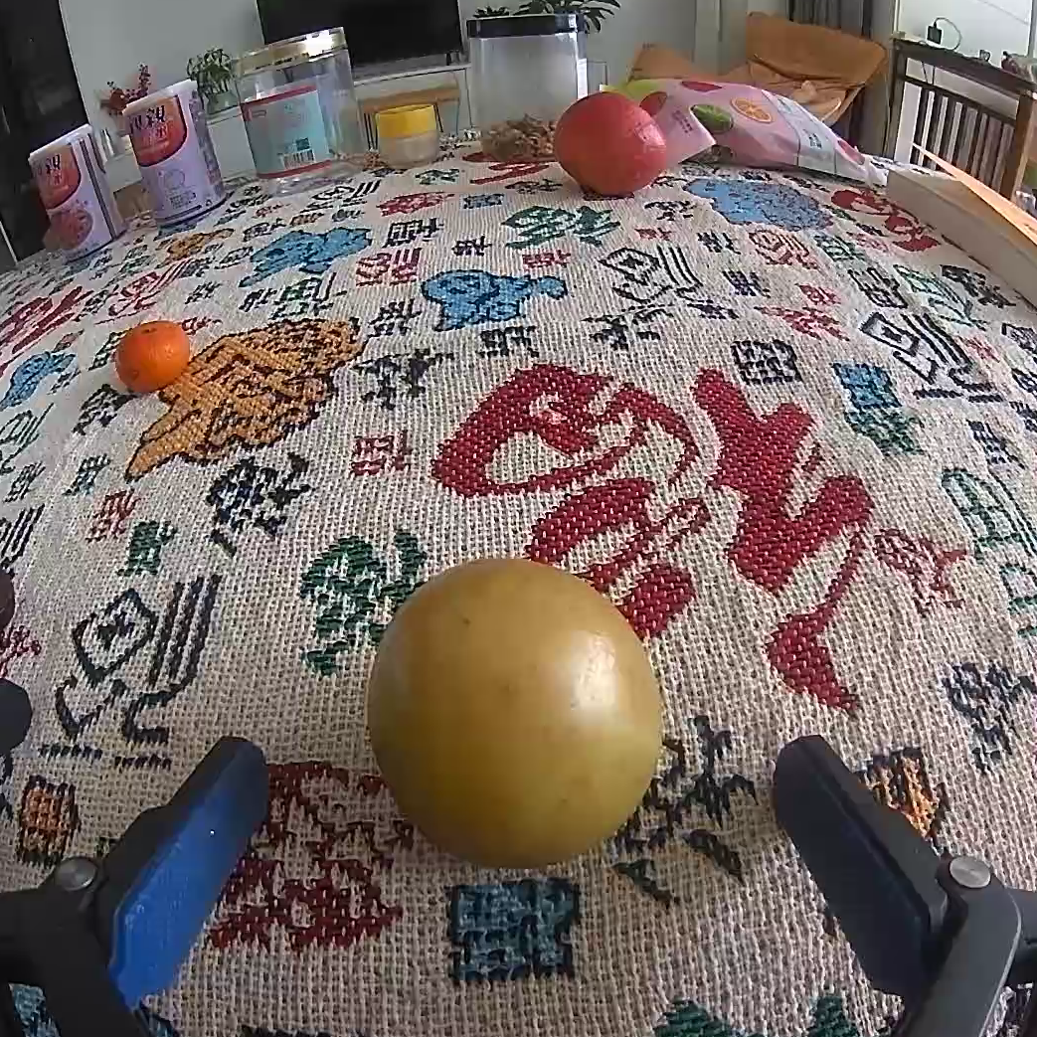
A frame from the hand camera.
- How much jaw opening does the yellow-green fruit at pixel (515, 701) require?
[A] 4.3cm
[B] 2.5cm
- [A] 4.3cm
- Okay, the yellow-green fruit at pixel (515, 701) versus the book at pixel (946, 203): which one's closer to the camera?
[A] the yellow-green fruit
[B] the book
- [A] the yellow-green fruit
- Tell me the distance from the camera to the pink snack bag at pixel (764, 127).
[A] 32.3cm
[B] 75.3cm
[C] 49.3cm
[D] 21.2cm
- [A] 32.3cm
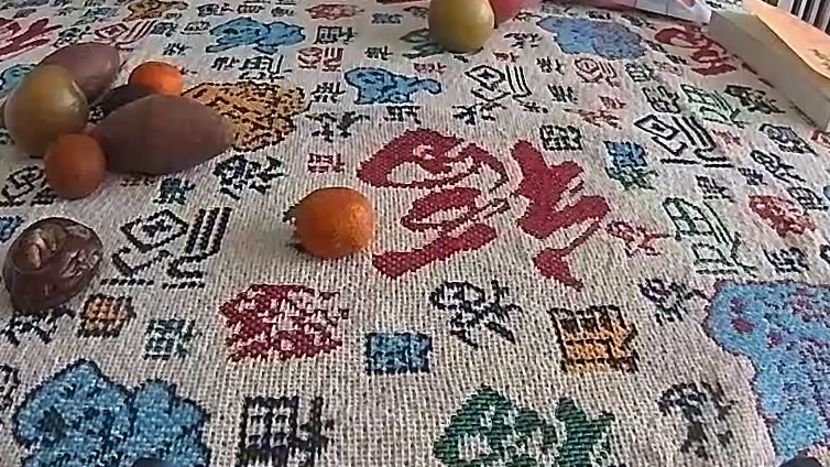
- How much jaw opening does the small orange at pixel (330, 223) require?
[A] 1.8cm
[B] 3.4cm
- [B] 3.4cm
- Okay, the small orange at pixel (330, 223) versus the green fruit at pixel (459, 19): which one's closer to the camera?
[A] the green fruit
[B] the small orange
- [B] the small orange
